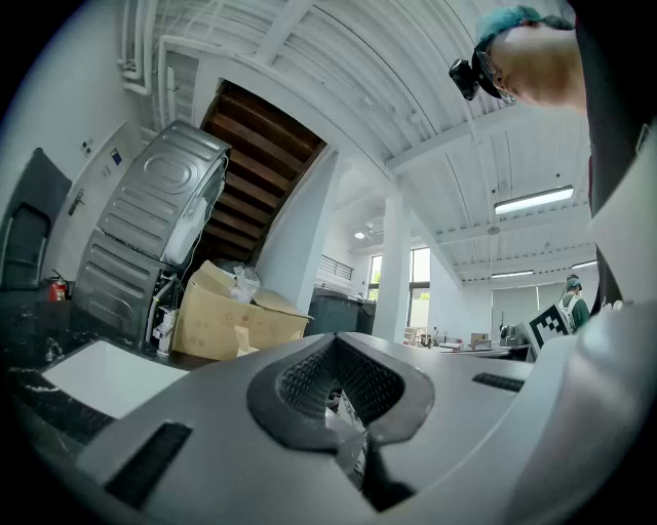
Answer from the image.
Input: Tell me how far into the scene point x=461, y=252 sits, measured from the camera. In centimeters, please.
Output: 334.7 centimeters
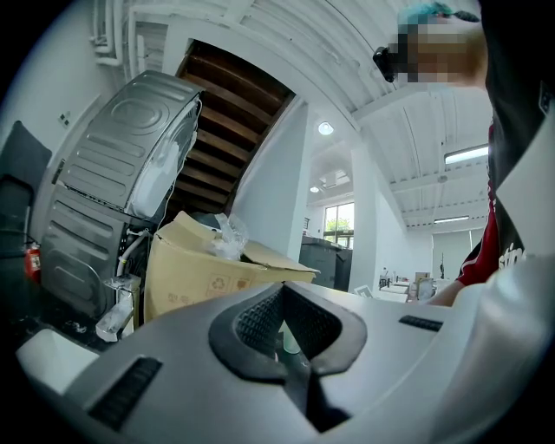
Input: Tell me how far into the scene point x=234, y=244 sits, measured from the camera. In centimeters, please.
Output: 45.5 centimeters
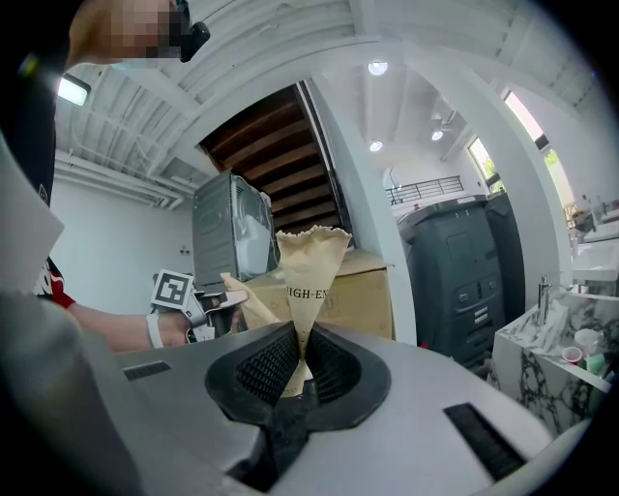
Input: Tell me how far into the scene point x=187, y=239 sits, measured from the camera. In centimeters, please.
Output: 209.5 centimeters
